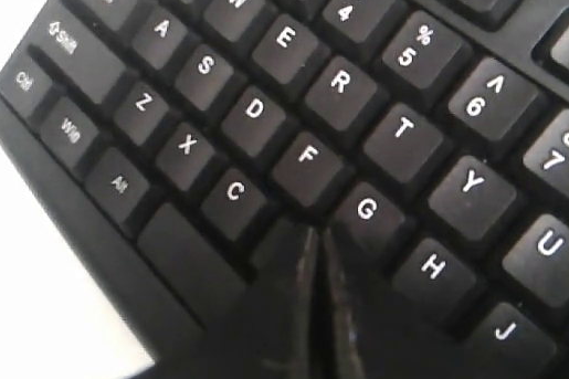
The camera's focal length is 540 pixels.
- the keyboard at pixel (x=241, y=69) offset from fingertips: Left 20 mm; up 41 mm; forward 41 mm
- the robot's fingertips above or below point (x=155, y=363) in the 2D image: Above
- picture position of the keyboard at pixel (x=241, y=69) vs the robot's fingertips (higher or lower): Higher
